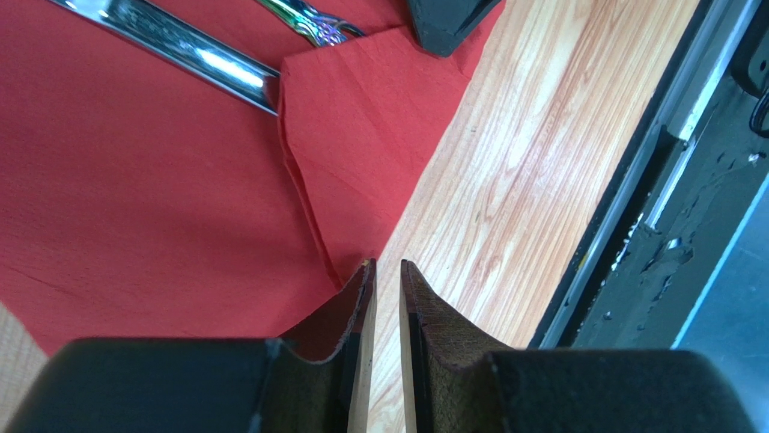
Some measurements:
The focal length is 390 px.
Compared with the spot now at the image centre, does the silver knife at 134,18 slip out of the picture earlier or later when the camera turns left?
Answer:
Later.
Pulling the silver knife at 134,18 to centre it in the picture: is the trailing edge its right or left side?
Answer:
Left.
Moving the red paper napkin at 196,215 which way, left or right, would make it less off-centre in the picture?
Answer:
Right.
